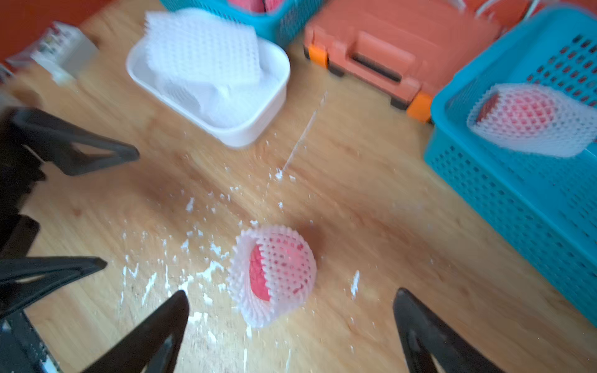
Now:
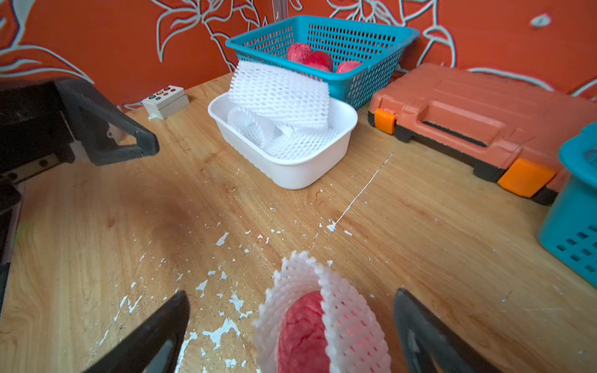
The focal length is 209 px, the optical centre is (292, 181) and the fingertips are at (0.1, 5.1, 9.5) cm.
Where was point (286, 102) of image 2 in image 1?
[215, 63]
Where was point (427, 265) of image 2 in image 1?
[349, 192]
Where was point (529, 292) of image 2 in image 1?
[409, 195]
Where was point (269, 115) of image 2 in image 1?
[200, 79]
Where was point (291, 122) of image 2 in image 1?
[225, 82]
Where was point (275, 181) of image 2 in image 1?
[223, 142]
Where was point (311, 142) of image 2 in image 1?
[250, 96]
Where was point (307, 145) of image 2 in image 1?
[247, 102]
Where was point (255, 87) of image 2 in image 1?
[176, 50]
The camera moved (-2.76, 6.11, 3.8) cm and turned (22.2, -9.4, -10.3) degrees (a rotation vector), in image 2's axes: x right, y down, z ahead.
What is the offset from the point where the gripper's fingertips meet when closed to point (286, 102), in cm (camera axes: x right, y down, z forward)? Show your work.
In image 1: (215, 63)
Lens distortion: small
With the camera's turn undone = (215, 63) rotated by (-22.2, 9.4, 10.3) degrees = (271, 150)
Shift in y = 150 - 102 = 48 px
Pixels from centre = 150 - 181 = -31 px
Depth = (focal length · move down - pixels from centre · move ahead) / shift = (209 · 6.11 - (-31) · 3.8) / 48 = (1276.99 - (-117.8)) / 48 = 1394.79 / 48 = 29.1 cm
Right of the camera ≈ -0.8 cm
Down from the camera ≈ -10.3 cm
From the fingertips = (right, down, depth) - fingertips = (-0.8, -10.3, 29.1) - (0.1, 5.1, 9.5) = (-0.9, -15.4, 19.6) cm
Would the fingertips close on that exact spot? no
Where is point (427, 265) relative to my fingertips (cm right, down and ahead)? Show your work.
In image 1: (349, 192)
Lens distortion: small
With the camera's turn undone = (349, 192) rotated by (-22.2, 9.4, 10.3) degrees = (386, 299)
Shift in x = 386 - 427 = -41 px
Pixels from centre = 386 - 292 = 94 px
Depth = (focal length · move right - pixels from centre · move ahead) / shift = (209 · (-2.76) - 94 · 3.8) / (-41) = (-576.84 - 357.2) / (-41) = -934.04 / (-41) = 22.8 cm
Right of the camera ≈ 14.8 cm
Down from the camera ≈ 8.6 cm
From the fingertips = (right, down, depth) - fingertips = (14.8, 8.6, 22.8) - (0.1, 5.1, 9.5) = (14.7, 3.5, 13.3) cm
Would the fingertips close on that exact spot? no
